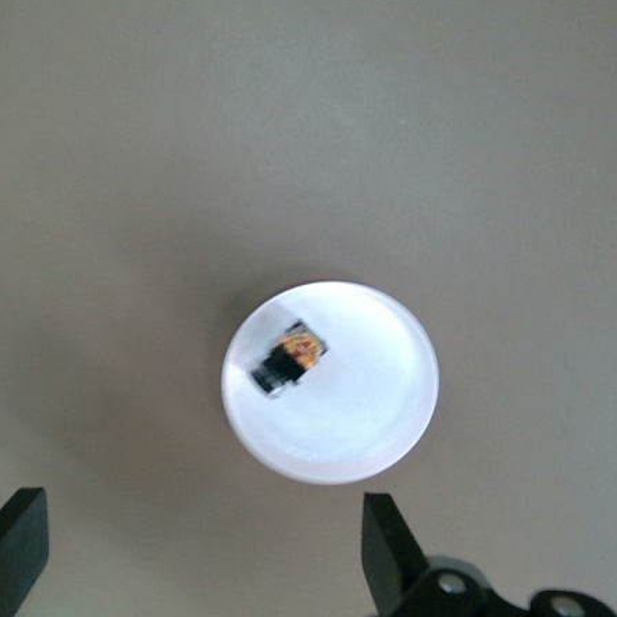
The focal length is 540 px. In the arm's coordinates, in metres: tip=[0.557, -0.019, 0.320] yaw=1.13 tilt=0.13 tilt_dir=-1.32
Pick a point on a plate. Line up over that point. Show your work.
Plate: pixel (353, 434)
Spot straight below the gripper: (264, 308)
Offset right in the picture: about 0.080 m
Offset up in the picture: about -0.119 m
Picture right, in the arm's axes = (cos(yaw), sin(yaw)) = (cos(1.13), sin(1.13)) = (0.427, 0.904)
Picture up, in the arm's axes = (-sin(yaw), cos(yaw)) = (-0.904, 0.427)
Move = offset right * picture right + offset up * picture up = 0.080 * (0.427, 0.904) + (-0.119) * (-0.904, 0.427) = (0.142, 0.022) m
New position = tip + move = (0.557, -0.019) + (0.142, 0.022) = (0.699, 0.003) m
Distance to move = sqrt(0.142^2 + 0.022^2) = 0.144 m
Lined up to begin with (within 0.02 m)? 0.144 >= 0.02, so no
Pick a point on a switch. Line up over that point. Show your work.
Switch: pixel (292, 359)
Spot straight below the gripper: (264, 308)
Offset right in the picture: about 0.024 m
Offset up in the picture: about -0.039 m
Picture right, in the arm's axes = (cos(yaw), sin(yaw)) = (cos(1.13), sin(1.13)) = (0.427, 0.904)
Picture up, in the arm's axes = (-sin(yaw), cos(yaw)) = (-0.904, 0.427)
Move = offset right * picture right + offset up * picture up = 0.024 * (0.427, 0.904) + (-0.039) * (-0.904, 0.427) = (0.046, 0.005) m
New position = tip + move = (0.557, -0.019) + (0.046, 0.005) = (0.603, -0.014) m
Distance to move = sqrt(0.046^2 + 0.005^2) = 0.046 m
Lined up to begin with (within 0.02 m)? 0.046 >= 0.02, so no
